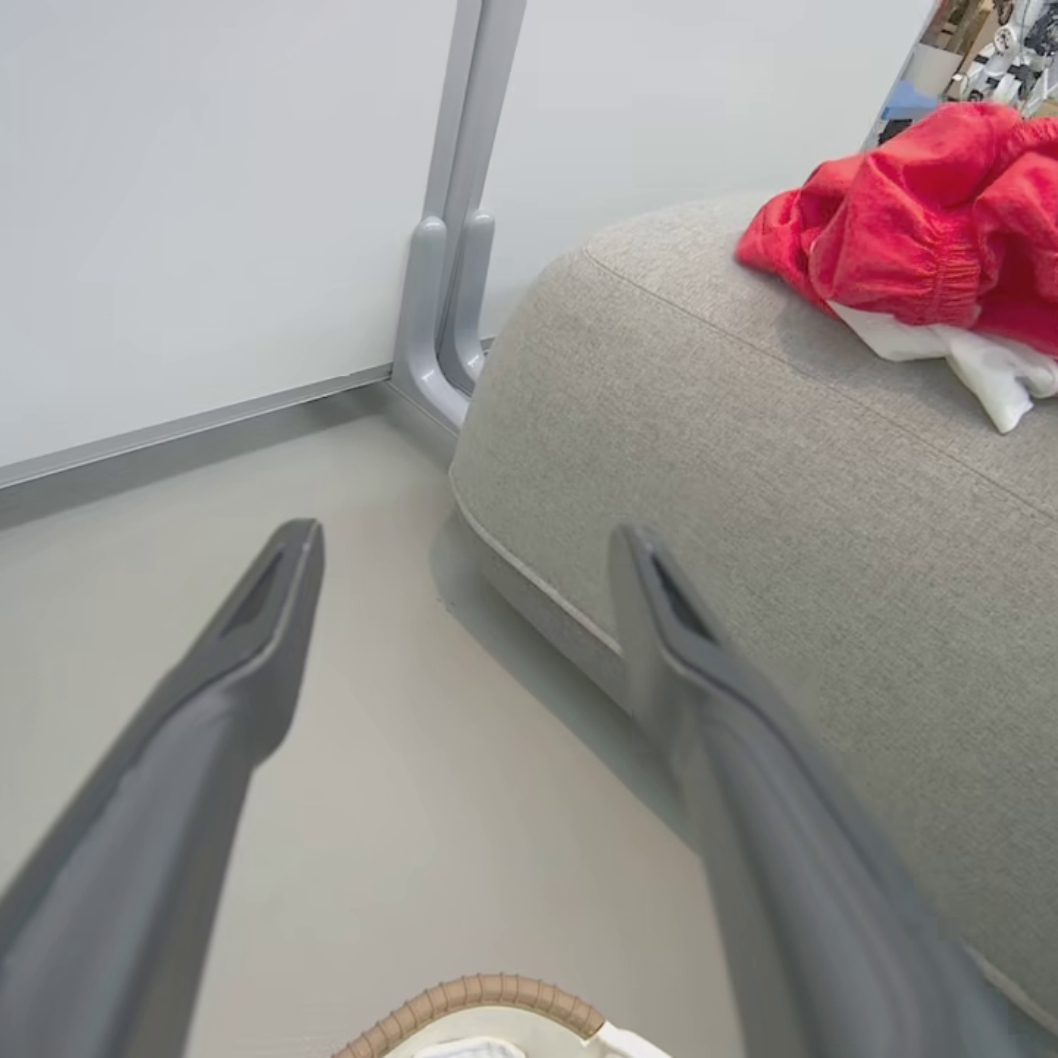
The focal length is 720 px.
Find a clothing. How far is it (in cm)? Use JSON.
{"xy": [1014, 244], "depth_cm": 31.1}
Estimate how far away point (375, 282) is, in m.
0.696
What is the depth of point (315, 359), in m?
0.704
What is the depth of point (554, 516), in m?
0.486
